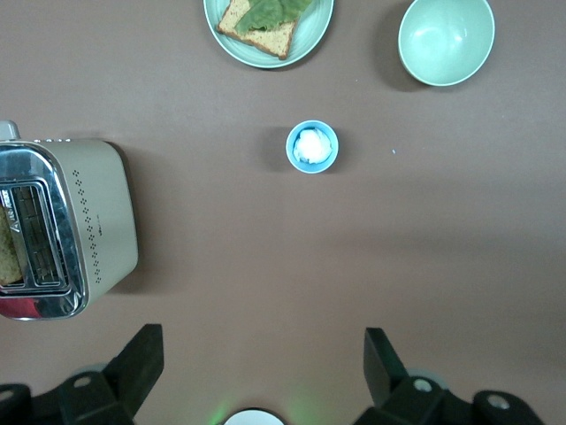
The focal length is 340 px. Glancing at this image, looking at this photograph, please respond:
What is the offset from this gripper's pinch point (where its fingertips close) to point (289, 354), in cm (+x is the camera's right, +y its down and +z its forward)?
(1.8, 21.2, 51.4)

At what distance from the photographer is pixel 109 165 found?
554 millimetres

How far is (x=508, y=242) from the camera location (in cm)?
60.3

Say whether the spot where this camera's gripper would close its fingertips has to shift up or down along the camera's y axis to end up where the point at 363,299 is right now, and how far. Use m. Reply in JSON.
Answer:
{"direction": "down", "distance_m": 0.094}

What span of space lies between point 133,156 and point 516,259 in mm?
707

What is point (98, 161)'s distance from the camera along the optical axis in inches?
20.77

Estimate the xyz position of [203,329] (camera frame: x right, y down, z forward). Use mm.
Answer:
(-162, 225, 677)

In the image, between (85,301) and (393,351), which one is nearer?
(393,351)

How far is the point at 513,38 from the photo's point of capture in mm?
530

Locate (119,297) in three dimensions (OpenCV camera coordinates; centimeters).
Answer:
(-32.7, 15.9, 67.1)

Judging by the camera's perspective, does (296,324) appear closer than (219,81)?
No

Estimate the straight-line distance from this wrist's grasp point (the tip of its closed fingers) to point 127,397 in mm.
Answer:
64

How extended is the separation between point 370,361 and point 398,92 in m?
0.516

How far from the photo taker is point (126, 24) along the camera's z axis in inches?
21.92

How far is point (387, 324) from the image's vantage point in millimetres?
652

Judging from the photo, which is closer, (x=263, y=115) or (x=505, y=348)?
(x=263, y=115)

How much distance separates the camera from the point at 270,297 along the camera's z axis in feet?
2.145

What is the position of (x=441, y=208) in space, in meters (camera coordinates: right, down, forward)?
(0.273, -0.014, 0.597)

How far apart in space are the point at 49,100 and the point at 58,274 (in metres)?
0.320

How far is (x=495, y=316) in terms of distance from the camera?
637mm

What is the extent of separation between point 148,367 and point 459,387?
2.384 feet

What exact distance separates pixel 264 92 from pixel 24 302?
0.478 m

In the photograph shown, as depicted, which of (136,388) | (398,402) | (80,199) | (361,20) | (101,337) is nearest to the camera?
(398,402)

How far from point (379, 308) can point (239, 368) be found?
0.307 metres

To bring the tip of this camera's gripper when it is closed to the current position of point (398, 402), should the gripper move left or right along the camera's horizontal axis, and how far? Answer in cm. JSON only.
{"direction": "right", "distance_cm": 4.3}

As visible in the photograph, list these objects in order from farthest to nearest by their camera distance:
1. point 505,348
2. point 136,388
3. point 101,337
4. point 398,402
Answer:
point 101,337 > point 505,348 > point 136,388 > point 398,402

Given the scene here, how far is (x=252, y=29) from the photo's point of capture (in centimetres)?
52.3
